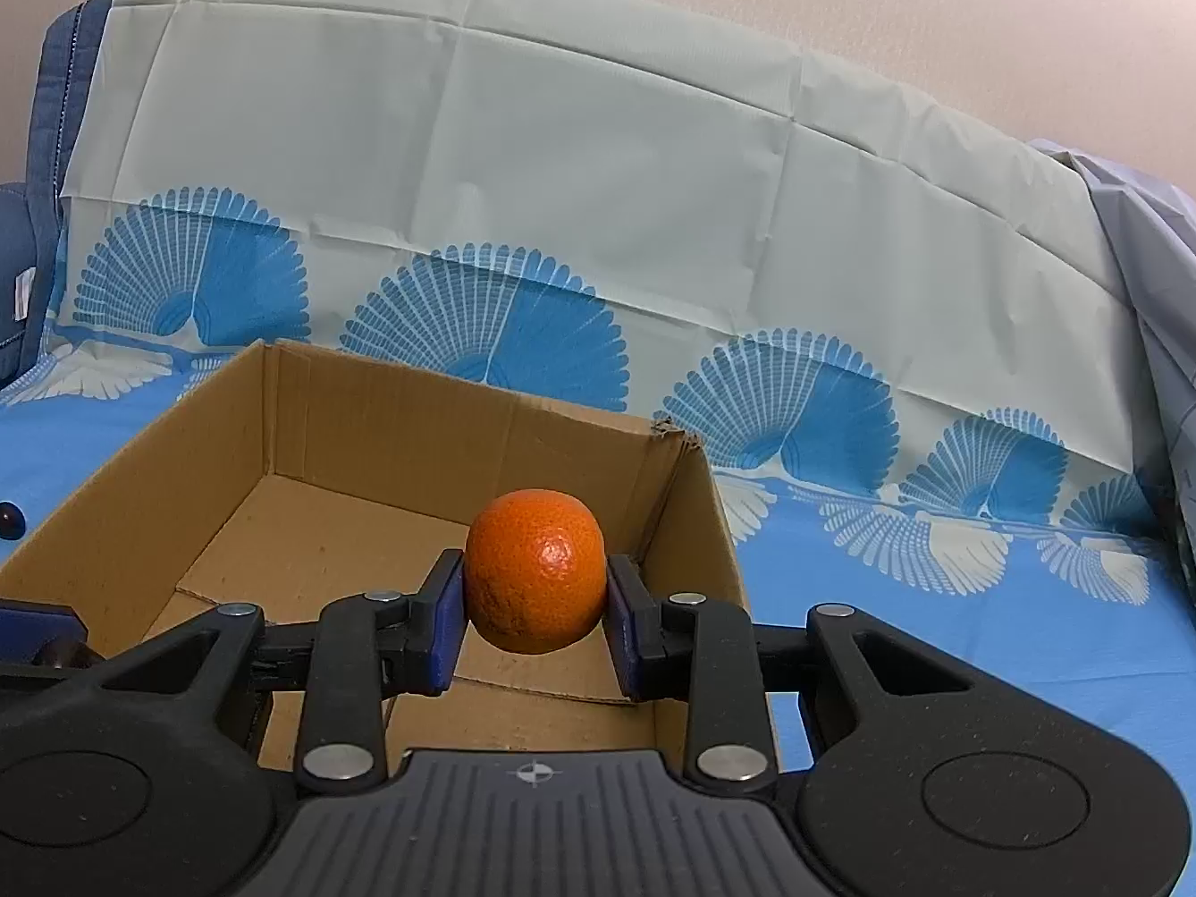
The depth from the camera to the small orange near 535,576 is 12.5 centimetres.
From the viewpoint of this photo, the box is 44.5 centimetres away.
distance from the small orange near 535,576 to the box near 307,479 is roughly 35.7 centimetres
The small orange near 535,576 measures 2.8 centimetres across.
